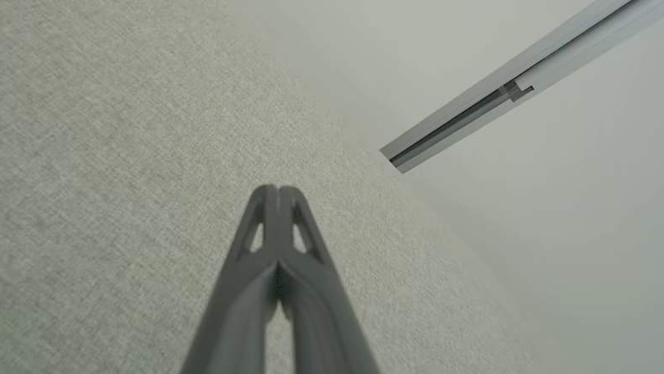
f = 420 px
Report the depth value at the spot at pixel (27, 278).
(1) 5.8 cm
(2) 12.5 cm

2

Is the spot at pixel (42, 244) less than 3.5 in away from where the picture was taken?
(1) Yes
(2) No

2

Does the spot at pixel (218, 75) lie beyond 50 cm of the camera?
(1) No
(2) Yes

1

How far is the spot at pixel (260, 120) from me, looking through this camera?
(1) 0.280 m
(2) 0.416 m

1

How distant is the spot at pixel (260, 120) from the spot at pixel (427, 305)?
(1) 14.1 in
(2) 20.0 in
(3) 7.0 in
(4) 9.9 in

3

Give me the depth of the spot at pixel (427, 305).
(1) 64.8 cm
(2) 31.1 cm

2

